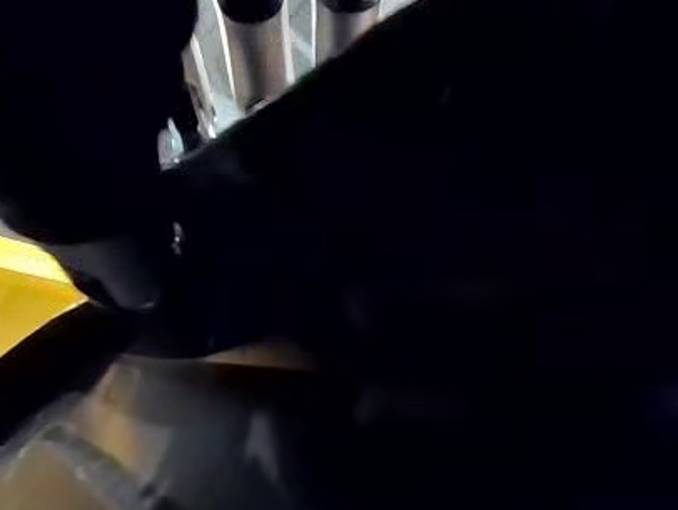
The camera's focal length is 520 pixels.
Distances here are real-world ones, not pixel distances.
What's the spatial distance between point 114,355 and point 227,412? A rough figure will do. 52 millimetres
What's the spatial distance between point 80,393 and point 191,166? A rough figure will do. 83 millimetres
What's the spatial distance between point 69,485 and point 84,484? A rough figure will do. 4 millimetres
